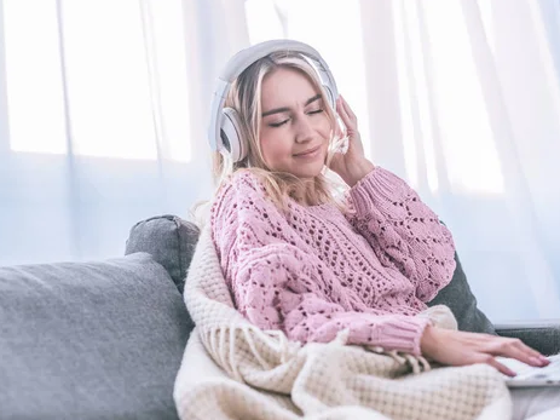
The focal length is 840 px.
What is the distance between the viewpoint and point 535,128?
262cm

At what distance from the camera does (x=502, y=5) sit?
8.64ft

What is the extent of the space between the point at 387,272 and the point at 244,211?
337mm

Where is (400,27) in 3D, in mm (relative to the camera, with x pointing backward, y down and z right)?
(-2410, -519, 343)

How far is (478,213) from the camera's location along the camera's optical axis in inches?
96.8

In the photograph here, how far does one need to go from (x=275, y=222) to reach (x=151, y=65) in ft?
2.20

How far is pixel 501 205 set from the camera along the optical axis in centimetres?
248

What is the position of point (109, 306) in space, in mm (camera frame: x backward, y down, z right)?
(-1147, 132, -233)

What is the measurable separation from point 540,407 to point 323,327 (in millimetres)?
279

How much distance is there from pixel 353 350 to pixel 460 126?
1.52 m

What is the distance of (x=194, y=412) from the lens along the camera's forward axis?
97 centimetres

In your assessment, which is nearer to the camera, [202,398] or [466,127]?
[202,398]

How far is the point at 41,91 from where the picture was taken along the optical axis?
1.62 meters

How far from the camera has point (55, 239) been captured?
1.61 meters

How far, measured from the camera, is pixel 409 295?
1.49 metres

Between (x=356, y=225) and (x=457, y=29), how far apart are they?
3.69 ft

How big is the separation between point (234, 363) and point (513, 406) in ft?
1.15

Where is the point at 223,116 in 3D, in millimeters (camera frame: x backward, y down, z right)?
(-1434, -158, -97)

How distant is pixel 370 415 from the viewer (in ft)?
2.82

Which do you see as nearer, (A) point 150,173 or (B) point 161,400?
(B) point 161,400

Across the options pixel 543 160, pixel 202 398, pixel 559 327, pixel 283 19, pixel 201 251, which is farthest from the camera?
pixel 543 160

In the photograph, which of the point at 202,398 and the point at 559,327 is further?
the point at 559,327

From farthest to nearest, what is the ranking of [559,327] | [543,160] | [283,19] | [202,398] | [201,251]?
[543,160]
[283,19]
[559,327]
[201,251]
[202,398]
